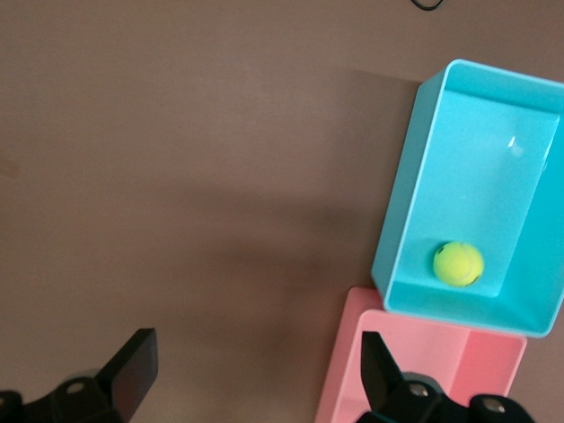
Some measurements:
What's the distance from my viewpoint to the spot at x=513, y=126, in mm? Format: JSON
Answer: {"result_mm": 517}
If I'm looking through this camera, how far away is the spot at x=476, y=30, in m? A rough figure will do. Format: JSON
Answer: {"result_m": 0.49}
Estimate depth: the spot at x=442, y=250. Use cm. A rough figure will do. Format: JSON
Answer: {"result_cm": 52}
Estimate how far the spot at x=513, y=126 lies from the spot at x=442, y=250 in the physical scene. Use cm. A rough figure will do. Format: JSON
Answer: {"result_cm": 22}
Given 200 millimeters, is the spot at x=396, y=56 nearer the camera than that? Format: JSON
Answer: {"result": false}
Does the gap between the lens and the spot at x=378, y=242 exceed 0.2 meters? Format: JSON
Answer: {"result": true}
